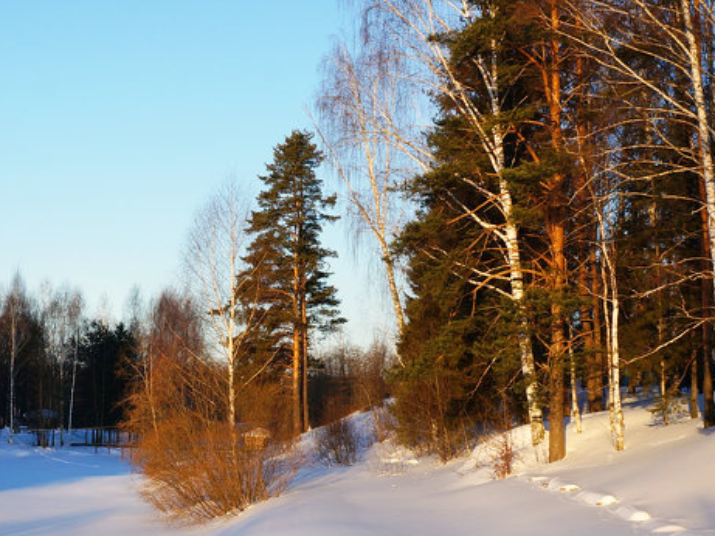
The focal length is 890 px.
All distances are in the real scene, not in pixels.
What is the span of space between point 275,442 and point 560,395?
5947 mm

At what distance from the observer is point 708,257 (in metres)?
17.0

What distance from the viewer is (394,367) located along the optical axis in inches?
821

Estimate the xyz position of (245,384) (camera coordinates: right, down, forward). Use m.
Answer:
(-3.07, 3.18, 23.62)

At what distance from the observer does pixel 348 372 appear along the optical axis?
4537cm

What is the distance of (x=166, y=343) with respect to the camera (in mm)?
26199

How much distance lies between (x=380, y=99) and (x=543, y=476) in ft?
27.4

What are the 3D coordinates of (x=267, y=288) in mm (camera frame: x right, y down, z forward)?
(-3490, 845, 33213)

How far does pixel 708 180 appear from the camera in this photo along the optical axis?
44.0ft

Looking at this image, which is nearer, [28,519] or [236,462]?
[236,462]

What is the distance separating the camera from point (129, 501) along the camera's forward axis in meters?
22.8

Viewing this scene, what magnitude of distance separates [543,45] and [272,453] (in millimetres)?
9661

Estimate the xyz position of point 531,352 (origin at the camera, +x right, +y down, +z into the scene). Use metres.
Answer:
(3.19, 1.70, 17.97)

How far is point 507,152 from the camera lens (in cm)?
1910

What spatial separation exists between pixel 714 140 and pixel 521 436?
786cm

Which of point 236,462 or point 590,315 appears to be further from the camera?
point 590,315

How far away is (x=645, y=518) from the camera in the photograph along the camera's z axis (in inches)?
459

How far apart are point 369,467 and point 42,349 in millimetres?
40451

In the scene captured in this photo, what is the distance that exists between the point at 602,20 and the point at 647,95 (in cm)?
154

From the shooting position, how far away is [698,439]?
49.3 feet
